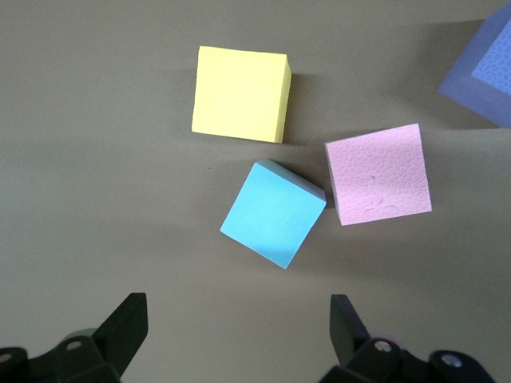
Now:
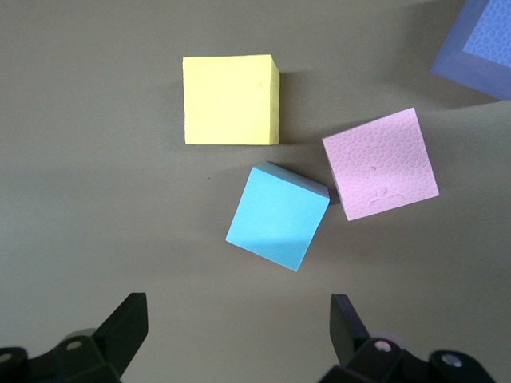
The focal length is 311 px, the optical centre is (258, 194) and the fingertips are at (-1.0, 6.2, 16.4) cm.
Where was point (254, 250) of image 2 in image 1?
[247, 244]
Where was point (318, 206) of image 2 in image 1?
[314, 208]
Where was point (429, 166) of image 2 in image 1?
[425, 182]
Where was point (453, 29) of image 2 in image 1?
[465, 52]
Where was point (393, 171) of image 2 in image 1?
[390, 182]
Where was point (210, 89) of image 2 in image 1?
[224, 81]
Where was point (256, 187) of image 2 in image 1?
[256, 182]
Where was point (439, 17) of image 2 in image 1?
[455, 40]
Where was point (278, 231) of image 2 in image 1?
[272, 228]
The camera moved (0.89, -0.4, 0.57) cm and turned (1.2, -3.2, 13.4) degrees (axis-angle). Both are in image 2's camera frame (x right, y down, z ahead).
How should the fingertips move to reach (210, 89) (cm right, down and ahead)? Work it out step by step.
Match in image 1: (224, 81)
Lens distortion: small
Without the rotation = (224, 81) rotated by (-1.2, 3.2, -13.4) degrees = (217, 98)
Parallax in y = 98 − 89 = 9 px, too small to triangulate
Depth by eye ≈ 21.3 cm
Right of the camera = (x − centre x) × depth / focal length = (210 − 258) × 21.3 / 311 = -3.3 cm
Down from the camera = (y − centre y) × depth / focal length = (89 − 194) × 21.3 / 311 = -7.2 cm
From the fingertips = (right, down, depth) − fingertips = (-3.3, -7.2, 21.3) − (-1.0, 6.2, 16.4) = (-2.3, -13.4, 4.9) cm
Between the fingers? no
